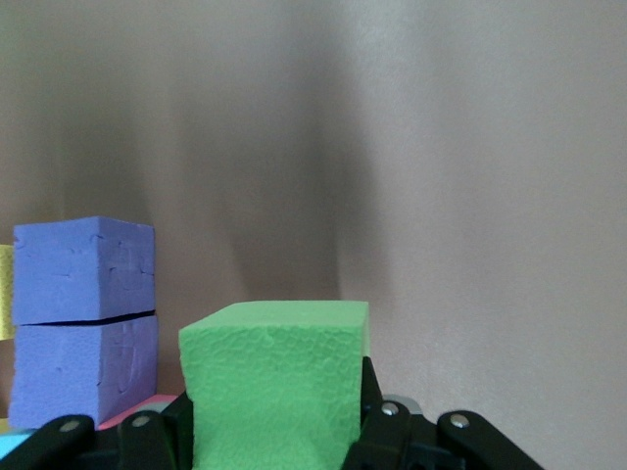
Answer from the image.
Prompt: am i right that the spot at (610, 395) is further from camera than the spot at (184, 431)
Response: Yes

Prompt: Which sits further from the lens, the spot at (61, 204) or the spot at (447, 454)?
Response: The spot at (61, 204)

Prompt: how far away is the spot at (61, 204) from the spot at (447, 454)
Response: 0.320 m

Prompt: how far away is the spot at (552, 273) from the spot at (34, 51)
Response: 0.438 m

